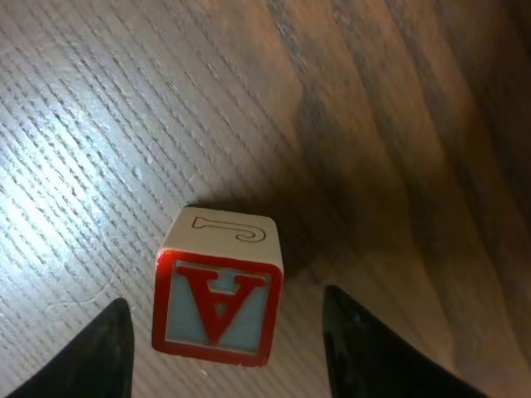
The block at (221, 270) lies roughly 1.8cm from the fingertips.
